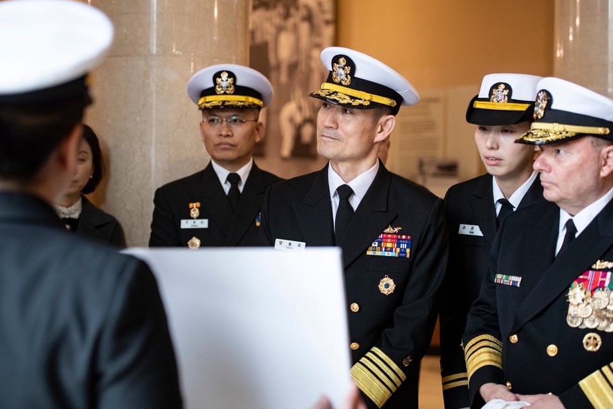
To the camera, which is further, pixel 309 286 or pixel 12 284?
pixel 309 286

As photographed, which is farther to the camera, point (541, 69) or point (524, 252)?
point (541, 69)

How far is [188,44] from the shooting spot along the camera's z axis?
146 inches

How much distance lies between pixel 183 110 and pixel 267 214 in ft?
4.14

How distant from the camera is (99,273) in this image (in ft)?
3.27

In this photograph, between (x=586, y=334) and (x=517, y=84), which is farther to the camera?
(x=517, y=84)

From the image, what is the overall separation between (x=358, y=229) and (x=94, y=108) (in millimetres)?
2015

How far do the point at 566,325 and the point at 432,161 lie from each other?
4.64m

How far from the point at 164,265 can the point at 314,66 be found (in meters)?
6.21

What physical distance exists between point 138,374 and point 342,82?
198 centimetres

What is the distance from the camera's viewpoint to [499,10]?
21.1 feet

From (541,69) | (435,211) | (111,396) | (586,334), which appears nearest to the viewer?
(111,396)

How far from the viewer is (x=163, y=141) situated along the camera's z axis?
3716 millimetres

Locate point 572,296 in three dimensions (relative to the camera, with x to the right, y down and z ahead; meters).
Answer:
(0.88, 0.30, 2.17)

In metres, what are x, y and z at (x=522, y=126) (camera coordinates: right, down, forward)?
(0.95, -0.34, 2.90)

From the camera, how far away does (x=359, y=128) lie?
2702 millimetres

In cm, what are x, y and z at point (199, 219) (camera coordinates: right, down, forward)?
(-56, 8, 347)

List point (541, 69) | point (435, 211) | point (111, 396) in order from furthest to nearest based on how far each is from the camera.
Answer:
point (541, 69) > point (435, 211) > point (111, 396)

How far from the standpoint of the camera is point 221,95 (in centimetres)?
351

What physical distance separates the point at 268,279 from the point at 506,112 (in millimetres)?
2009

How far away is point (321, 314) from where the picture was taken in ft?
3.83

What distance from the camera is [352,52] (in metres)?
2.72

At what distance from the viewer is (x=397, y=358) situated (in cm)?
238
